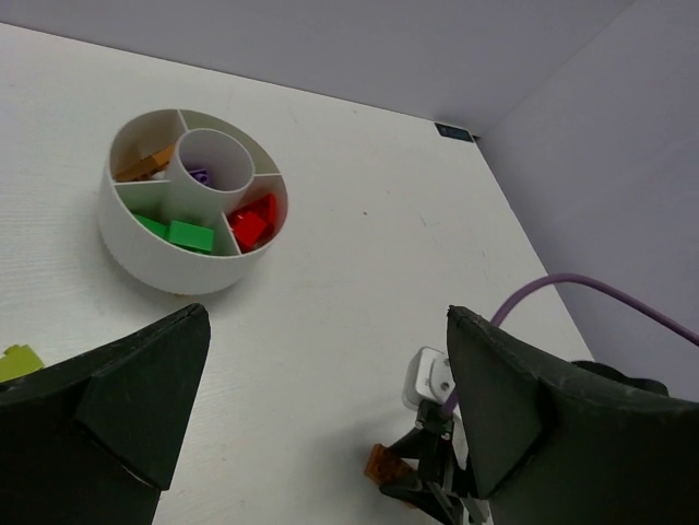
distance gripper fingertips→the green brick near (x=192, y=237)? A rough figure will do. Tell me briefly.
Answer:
About 21cm.
